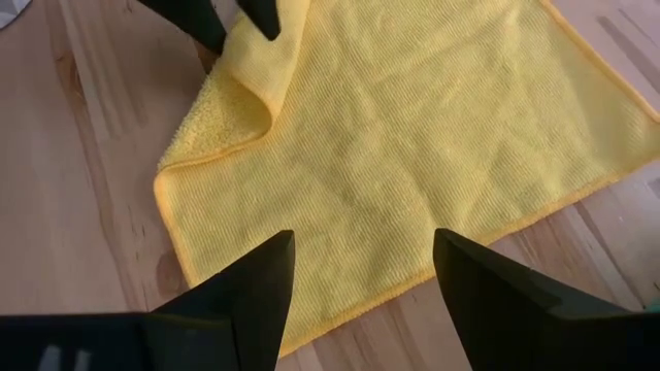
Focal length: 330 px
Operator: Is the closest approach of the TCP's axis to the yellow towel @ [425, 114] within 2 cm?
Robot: no
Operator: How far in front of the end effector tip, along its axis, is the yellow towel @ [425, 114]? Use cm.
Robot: approximately 13.3 cm
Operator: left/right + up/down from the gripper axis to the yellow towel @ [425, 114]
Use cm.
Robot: right by 5.0 cm; up by 2.2 cm
